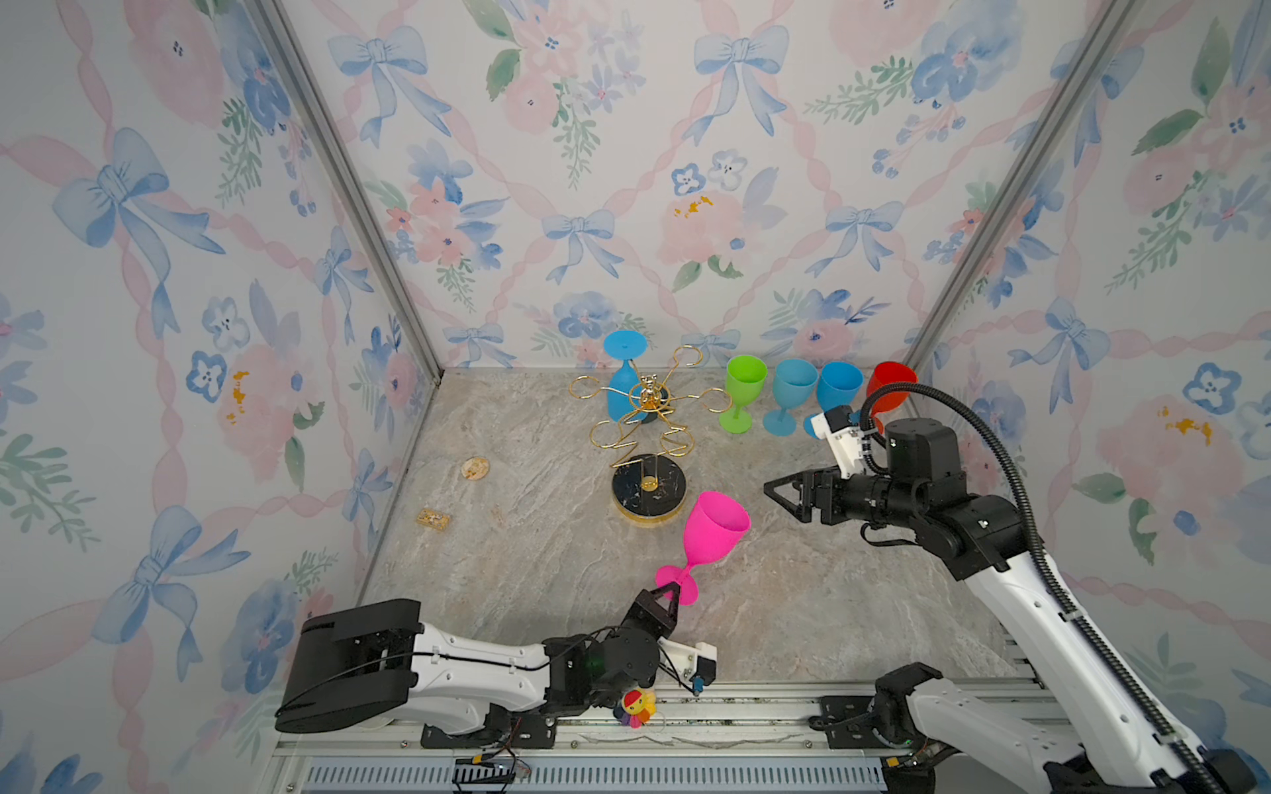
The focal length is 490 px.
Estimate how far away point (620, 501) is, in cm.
98.4
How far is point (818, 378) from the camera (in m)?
1.000
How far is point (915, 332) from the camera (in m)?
1.180
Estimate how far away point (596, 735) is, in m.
0.747
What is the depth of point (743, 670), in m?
0.809
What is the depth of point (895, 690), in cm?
66.1
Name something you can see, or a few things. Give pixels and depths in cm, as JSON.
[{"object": "green wine glass", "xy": [746, 376], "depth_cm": 100.6}, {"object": "round cracker piece", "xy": [474, 468], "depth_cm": 104.5}, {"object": "gold wire glass rack", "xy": [643, 442], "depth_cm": 109.9}, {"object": "square cracker piece", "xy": [440, 521], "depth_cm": 95.9}]
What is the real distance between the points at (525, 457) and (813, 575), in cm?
62.8
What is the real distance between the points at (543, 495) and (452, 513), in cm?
18.0
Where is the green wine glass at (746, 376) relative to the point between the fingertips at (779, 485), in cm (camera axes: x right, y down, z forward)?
1.6, -18.3, 30.3
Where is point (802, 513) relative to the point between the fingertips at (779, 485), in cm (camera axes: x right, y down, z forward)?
0.4, 2.3, -9.0
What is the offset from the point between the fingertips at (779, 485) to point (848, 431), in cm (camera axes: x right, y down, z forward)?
6.5, -7.9, -8.2
